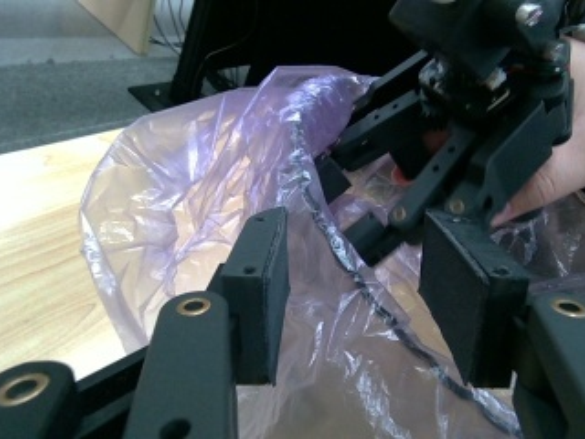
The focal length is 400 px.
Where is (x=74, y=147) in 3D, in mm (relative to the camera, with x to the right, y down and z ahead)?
(-235, -78, 445)

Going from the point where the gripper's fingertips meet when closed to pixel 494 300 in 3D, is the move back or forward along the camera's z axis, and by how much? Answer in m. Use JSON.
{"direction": "back", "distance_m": 0.042}

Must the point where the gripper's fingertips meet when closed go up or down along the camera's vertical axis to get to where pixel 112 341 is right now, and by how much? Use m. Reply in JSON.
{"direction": "down", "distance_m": 0.088}

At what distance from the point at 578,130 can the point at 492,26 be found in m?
0.080

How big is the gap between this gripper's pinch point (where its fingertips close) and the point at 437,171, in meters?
0.067

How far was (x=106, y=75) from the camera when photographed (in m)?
1.699

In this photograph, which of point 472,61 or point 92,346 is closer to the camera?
point 472,61

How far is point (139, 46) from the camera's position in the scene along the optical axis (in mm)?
1912

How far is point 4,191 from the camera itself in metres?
0.376

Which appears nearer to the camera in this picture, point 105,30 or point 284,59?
point 284,59

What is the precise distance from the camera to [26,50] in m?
1.605

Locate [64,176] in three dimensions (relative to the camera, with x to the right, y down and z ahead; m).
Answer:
(-0.227, -0.043, 0.414)

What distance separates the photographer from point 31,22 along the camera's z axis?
5.729 feet

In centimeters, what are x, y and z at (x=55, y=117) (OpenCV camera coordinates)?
(-80.7, -34.8, 141.5)

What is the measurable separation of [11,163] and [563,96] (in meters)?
0.453

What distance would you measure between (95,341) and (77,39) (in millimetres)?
1894

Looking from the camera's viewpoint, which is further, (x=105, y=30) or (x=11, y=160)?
(x=105, y=30)

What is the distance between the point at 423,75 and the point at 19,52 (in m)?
1.870

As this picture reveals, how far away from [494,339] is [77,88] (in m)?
1.796

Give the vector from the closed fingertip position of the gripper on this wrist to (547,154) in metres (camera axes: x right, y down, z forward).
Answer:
(0.087, -0.034, 0.043)

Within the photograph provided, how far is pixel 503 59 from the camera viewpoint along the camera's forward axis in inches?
6.02

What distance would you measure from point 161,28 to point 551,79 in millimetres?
2181

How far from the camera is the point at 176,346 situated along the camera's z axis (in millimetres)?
62

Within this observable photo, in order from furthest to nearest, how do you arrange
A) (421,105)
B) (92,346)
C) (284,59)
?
(284,59)
(92,346)
(421,105)

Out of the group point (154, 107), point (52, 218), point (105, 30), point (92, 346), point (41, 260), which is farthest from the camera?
point (105, 30)

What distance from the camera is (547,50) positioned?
142 mm

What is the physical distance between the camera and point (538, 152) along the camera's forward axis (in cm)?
15.1
